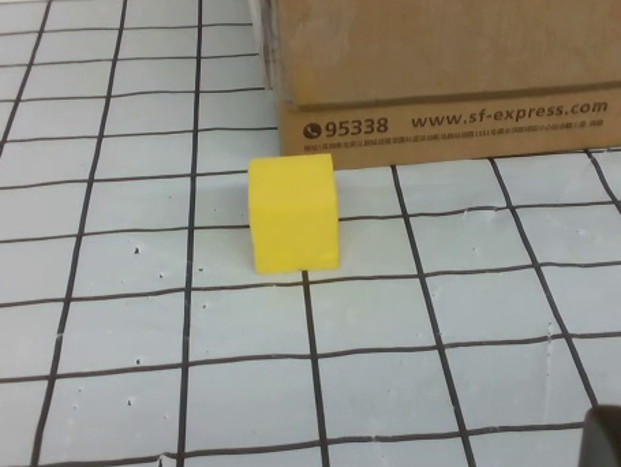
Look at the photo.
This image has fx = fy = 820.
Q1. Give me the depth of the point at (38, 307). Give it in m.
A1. 0.33 meters

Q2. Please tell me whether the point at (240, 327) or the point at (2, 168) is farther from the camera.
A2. The point at (2, 168)

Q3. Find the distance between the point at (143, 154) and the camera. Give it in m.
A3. 0.42 meters

